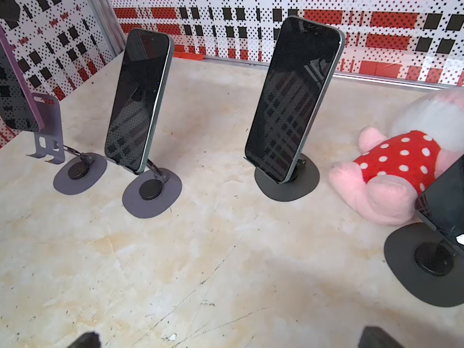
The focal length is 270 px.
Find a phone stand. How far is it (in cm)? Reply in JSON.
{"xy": [432, 270], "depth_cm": 26.1}
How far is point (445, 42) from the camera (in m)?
0.428
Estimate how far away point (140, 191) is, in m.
0.383
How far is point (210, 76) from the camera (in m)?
0.548
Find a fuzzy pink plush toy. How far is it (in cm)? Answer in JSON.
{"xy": [379, 183], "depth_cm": 24.5}
